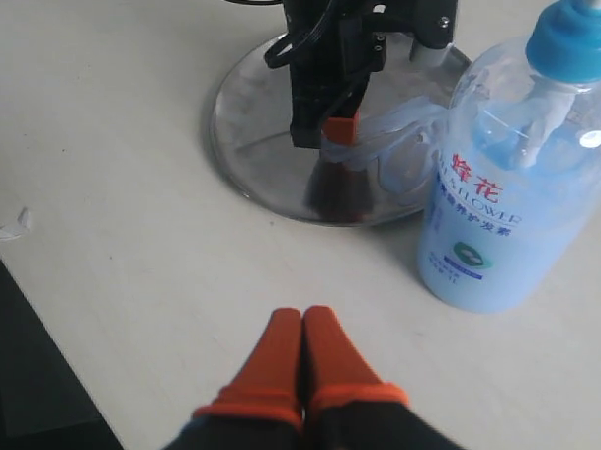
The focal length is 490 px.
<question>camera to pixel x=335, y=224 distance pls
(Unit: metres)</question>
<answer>0.397 m or so.</answer>
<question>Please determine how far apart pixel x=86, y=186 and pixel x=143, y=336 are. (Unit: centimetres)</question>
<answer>Approximately 16.6 cm.</answer>
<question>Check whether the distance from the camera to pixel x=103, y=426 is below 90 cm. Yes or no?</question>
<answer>yes</answer>
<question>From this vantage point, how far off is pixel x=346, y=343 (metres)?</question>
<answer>Looks like 0.098 m.</answer>
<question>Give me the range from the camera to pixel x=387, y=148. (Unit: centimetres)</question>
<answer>44.1 cm from the camera.</answer>
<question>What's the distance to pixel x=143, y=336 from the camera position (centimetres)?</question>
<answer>I'd say 37.3 cm.</answer>
